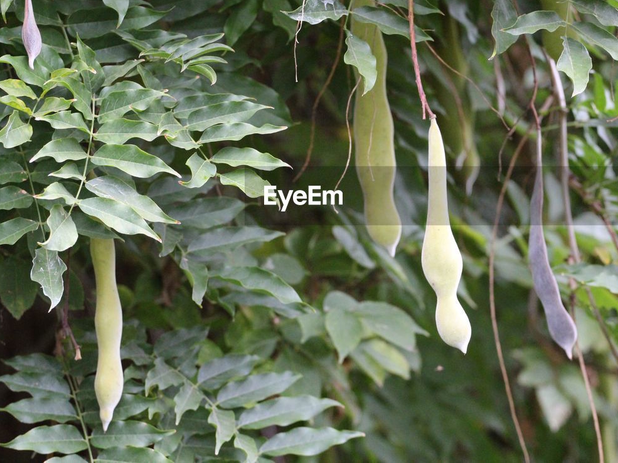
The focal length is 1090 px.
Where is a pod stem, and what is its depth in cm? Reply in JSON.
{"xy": [415, 48], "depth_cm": 61.2}
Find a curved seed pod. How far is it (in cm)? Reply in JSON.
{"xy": [443, 253], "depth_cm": 55.5}
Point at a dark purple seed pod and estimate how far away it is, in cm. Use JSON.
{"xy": [544, 268], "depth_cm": 62.5}
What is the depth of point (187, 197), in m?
0.64
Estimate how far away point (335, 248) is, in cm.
85.3
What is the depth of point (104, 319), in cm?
59.2
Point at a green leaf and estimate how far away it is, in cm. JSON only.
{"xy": [305, 441], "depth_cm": 63.6}
